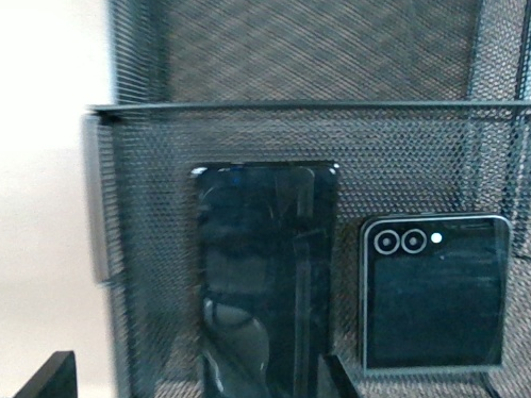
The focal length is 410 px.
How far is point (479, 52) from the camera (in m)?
0.313
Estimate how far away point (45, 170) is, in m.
0.342
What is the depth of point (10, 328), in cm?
37.1
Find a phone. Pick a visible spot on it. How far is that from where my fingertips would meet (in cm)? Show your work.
Where the fingertips would meet: pixel (201, 364), depth: about 16.4 cm
Phone: pixel (432, 268), depth: about 20.4 cm
Forward = object depth - fingertip depth = 20.4 - 16.4 = 4.0 cm
Right of the fingertips: about 11.3 cm
Down from the fingertips: about -3.3 cm
Total distance = sqrt(forward^2 + right^2 + down^2) = sqrt(4.0^2 + 11.3^2 + (-3.3)^2) = 12.4 cm
